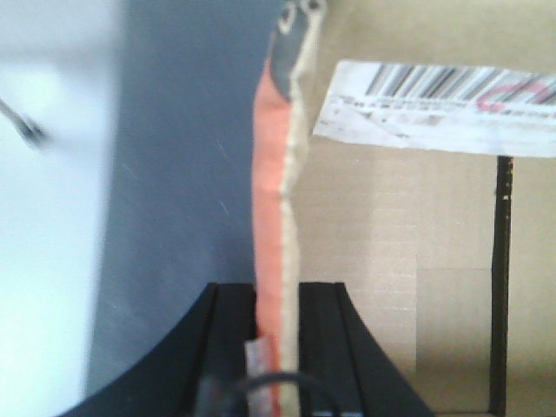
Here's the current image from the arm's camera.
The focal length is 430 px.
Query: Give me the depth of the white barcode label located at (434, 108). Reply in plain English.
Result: Somewhere near 16.1 cm.
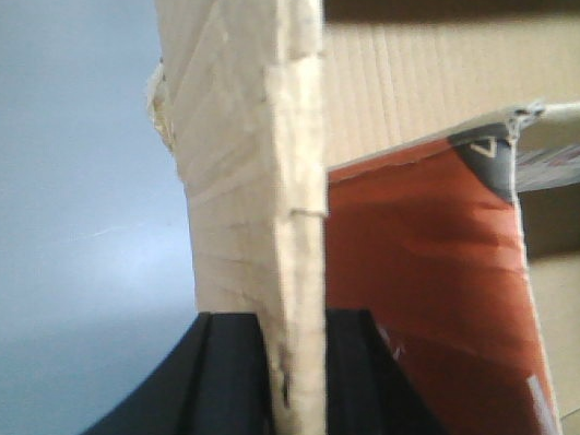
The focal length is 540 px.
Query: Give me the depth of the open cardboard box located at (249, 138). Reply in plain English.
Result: Somewhere near 10.8 cm.
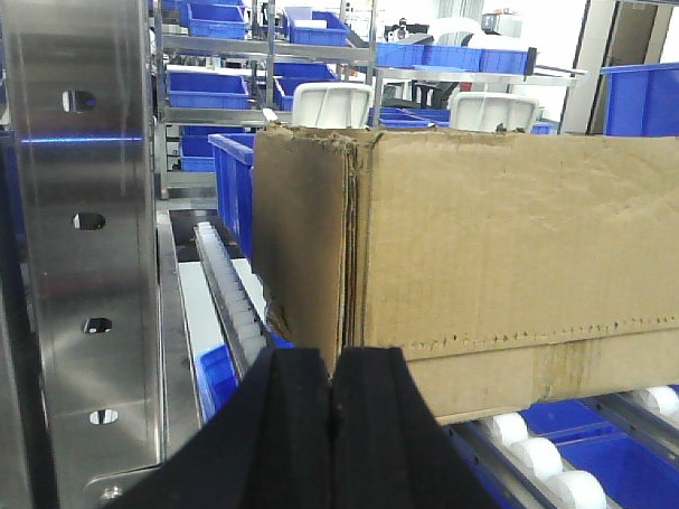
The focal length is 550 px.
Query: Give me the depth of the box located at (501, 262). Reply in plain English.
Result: Somewhere near 36.3 cm.
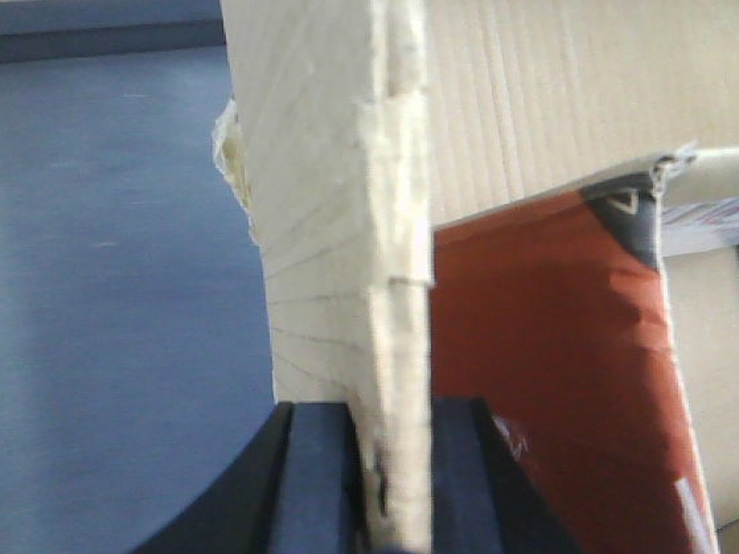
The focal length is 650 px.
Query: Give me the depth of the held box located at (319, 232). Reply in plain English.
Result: Somewhere near 11.4 cm.
